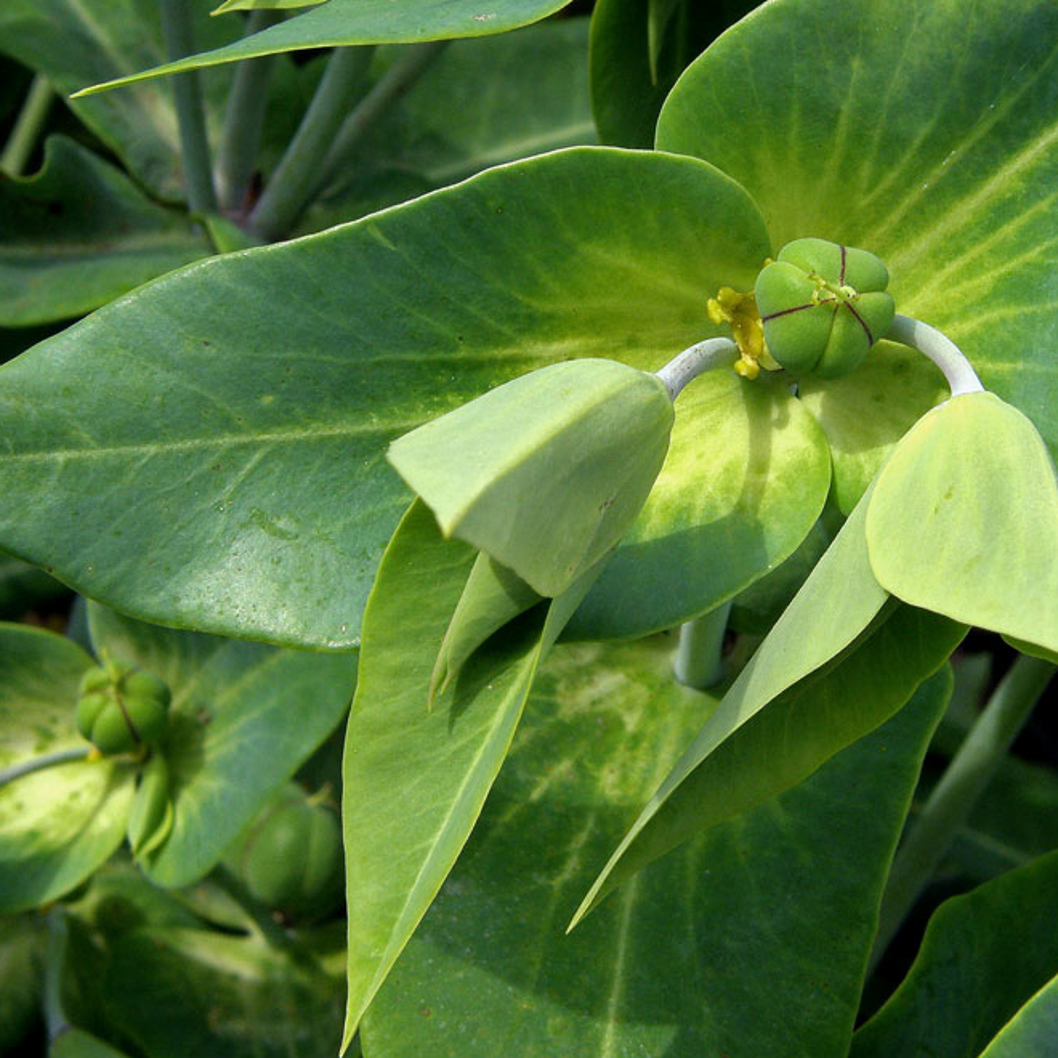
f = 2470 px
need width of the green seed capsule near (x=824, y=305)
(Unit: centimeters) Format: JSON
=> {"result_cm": 1.1}
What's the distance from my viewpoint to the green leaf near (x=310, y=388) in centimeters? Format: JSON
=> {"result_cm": 20.4}
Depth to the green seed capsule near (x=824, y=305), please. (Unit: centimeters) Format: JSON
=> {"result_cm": 20.1}
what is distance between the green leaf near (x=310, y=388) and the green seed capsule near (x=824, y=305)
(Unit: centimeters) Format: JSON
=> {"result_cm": 4.3}
